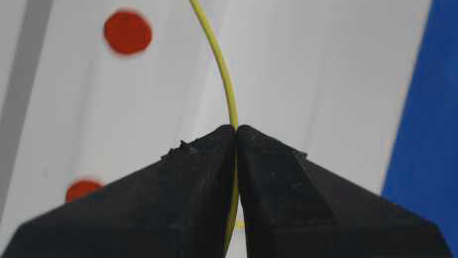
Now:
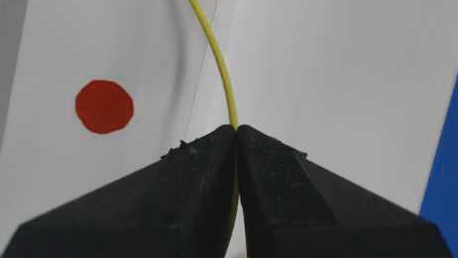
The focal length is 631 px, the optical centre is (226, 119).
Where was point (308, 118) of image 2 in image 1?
[296, 66]
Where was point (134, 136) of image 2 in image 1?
[149, 62]
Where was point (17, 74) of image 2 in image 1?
[54, 5]
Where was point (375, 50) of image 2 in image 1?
[353, 10]
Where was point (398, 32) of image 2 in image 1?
out of view
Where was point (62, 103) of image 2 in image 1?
[91, 31]
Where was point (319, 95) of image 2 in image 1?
[305, 47]
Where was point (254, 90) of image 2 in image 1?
[249, 40]
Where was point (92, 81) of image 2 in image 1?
[117, 13]
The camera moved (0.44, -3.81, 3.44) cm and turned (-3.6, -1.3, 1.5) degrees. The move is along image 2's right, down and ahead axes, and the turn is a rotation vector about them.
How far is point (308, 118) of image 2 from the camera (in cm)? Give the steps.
Same point in image 1: (296, 66)
Lens distortion: small
With the camera's turn undone = (296, 66) rotated by (3.6, 1.3, -1.5) degrees = (309, 24)
Shift in y = 24 - 118 = -94 px
Pixels from centre = 24 - 119 = -95 px
Depth = (focal length * move down - pixels from centre * move ahead) / shift = (631 * (-3.81) - (-95) * 3.44) / (-94) = (-2404.11 - (-326.8)) / (-94) = -2077.31 / (-94) = 22.1 cm
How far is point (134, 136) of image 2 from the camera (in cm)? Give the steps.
Same point in image 1: (149, 62)
Lens distortion: small
With the camera's turn undone = (149, 62) rotated by (3.6, 1.3, -1.5) degrees = (161, 24)
Shift in y = 24 - 136 = -112 px
Pixels from centre = 24 - 119 = -95 px
Depth = (focal length * move down - pixels from centre * move ahead) / shift = (631 * (-3.81) - (-95) * 3.44) / (-112) = (-2404.11 - (-326.8)) / (-112) = -2077.31 / (-112) = 18.5 cm
